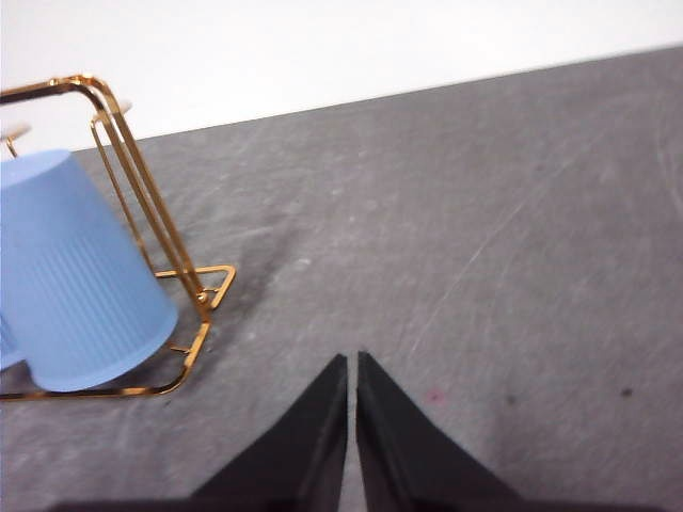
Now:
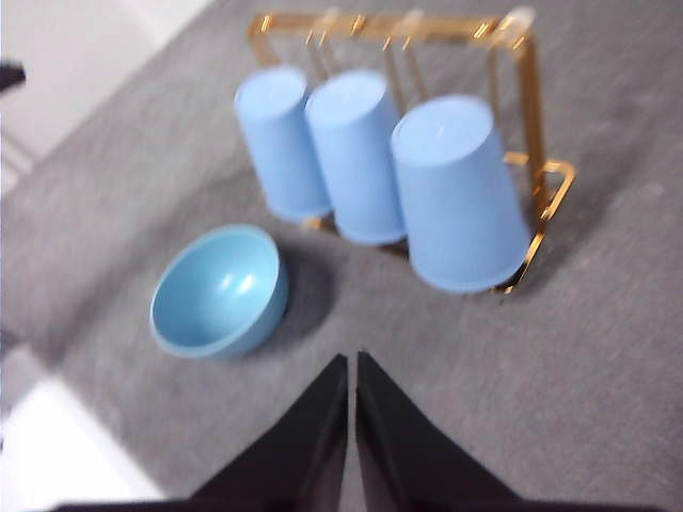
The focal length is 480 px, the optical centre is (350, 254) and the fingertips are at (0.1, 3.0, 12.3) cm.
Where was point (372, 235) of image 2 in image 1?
out of view
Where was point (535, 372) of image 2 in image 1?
[208, 463]
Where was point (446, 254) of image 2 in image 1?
[66, 331]
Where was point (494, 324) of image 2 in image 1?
[159, 430]
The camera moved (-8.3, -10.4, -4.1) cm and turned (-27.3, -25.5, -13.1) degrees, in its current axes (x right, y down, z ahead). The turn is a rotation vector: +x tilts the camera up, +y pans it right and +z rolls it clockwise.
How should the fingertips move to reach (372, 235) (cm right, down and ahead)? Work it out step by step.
In image 1: out of view, so can't triangulate
Depth ≈ 37.0 cm
Right of the camera = (x − centre x) × depth / focal length = (372 − 350) × 37.0 / 480 = 1.7 cm
Down from the camera = (y − centre y) × depth / focal length = (235 − 254) × 37.0 / 480 = -1.5 cm
From the fingertips = (right, down, depth) − fingertips = (1.7, -1.5, 37.0) − (0.1, 3.0, 12.3) = (1.6, -4.5, 24.7) cm
Between the fingers? no
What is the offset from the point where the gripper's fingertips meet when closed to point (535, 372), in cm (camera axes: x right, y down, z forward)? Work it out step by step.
In image 1: (208, 463)
Lens distortion: small
Corrected for the turn = (208, 463) rotated by (27.3, 25.5, 13.1) degrees = (417, 208)
Disparity in y = 208 − 372 = -164 px
Pixels from centre = 208 − 254 = -46 px
Depth = (focal length × move down − pixels from centre × move ahead) / disparity = (480 × (-10.4) − (-46) × (-4.1)) / (-164) = (-4992 − 188.6) / (-164) = -5180.6 / (-164) = 31.6 cm
Right of the camera = (x − centre x) × depth / focal length = (535 − 350) × 31.6 / 480 = 12.2 cm
Down from the camera = (y − centre y) × depth / focal length = (372 − 254) × 31.6 / 480 = 7.8 cm
From the fingertips = (right, down, depth) − fingertips = (12.2, 7.8, 31.6) − (0.1, 3.0, 12.3) = (12.1, 4.8, 19.3) cm
Between the fingers? no
